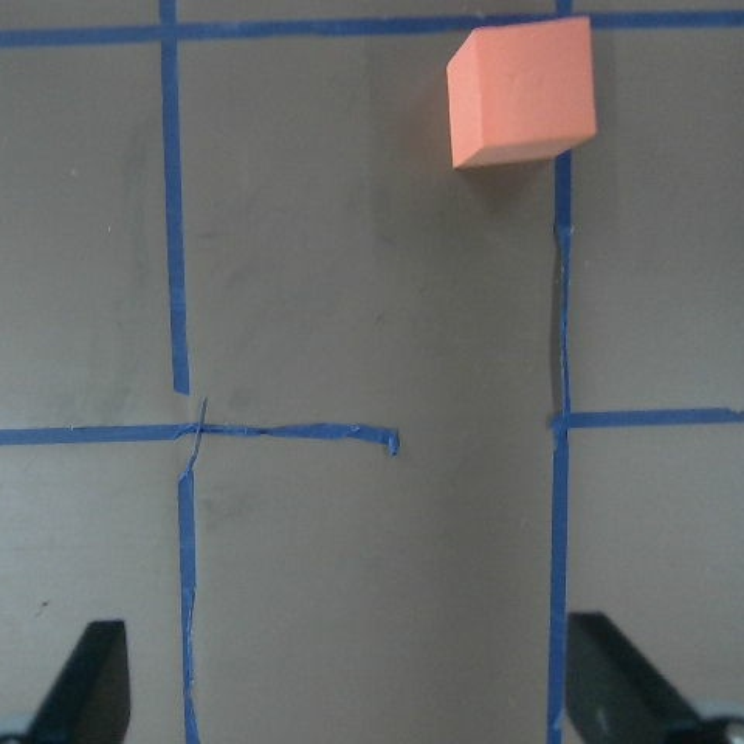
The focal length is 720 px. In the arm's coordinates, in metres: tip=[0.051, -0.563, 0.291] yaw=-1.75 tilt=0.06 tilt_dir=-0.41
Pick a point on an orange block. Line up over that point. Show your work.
Orange block: at (521, 92)
Going straight down, the gripper lands at: (305, 447)
Gap right in the image ≈ 0.116 m
Gap up in the image ≈ 0.193 m
Image right, in the arm's axes = (cos(yaw), sin(yaw)) = (cos(-1.75), sin(-1.75)) = (-0.178, -0.984)
Image up, in the arm's axes = (-sin(yaw), cos(yaw)) = (0.984, -0.178)
Move = gap right * image right + gap up * image up = 0.116 * (-0.178, -0.984) + 0.193 * (0.984, -0.178) = (0.169, -0.148) m
Target = tip + move = (0.051, -0.563) + (0.169, -0.148) = (0.220, -0.711) m
Distance to move = sqrt(0.169^2 + (-0.148)^2) = 0.225 m
Lined up already (within 0.02 m)? 0.225 >= 0.02, so no
